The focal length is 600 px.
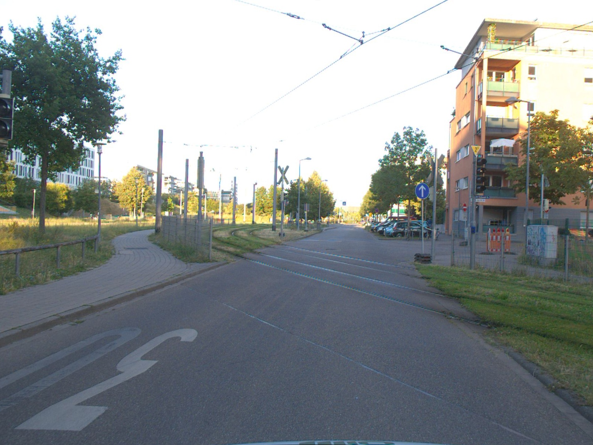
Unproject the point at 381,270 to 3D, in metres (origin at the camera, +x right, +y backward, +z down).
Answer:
(2.61, -18.36, 1.39)

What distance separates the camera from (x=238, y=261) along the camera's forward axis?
19.9 m

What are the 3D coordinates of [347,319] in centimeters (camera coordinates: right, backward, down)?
(79, -918, 142)

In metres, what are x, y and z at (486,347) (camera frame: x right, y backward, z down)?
(2.33, -7.26, 1.46)

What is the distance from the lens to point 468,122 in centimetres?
5362

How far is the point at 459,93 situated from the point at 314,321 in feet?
178

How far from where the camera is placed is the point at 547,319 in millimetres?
9099

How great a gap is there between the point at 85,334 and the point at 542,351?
18.6ft

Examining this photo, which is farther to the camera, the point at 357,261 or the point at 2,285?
the point at 357,261

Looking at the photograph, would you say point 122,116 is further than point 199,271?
Yes

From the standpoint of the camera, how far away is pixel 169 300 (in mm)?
11118

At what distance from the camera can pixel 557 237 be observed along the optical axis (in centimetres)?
2091

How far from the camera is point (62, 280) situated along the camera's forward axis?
42.1ft

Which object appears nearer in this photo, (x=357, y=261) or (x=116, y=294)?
(x=116, y=294)

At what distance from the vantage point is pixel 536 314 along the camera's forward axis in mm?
9510

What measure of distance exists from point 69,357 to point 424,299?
23.2ft

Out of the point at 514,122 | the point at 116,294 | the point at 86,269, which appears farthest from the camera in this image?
the point at 514,122

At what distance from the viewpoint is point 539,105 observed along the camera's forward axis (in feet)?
158

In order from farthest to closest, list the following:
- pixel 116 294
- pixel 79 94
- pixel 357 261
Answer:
pixel 79 94 > pixel 357 261 > pixel 116 294

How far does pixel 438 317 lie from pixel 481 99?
4413 centimetres

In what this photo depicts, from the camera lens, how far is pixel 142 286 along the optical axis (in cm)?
1225

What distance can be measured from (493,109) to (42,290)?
4605cm

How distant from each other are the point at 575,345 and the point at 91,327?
6.32 metres
